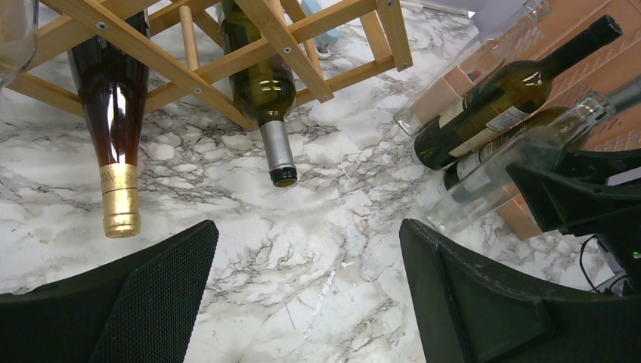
The correct sideways move for the gripper to line up with the gold cap at <119, 178> is to the left.
Vertical direction of the brown bottle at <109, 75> from the gold cap at <119, 178> in the frame: up
to get centred horizontally in the frame, the brown bottle needs to go right.
The answer for where the wine rack at <92, 18> is vertically in the image relative to the brown bottle is up.
Increasing the gripper's distance from the wine rack at <92, 18> requires a lateral move to the right.
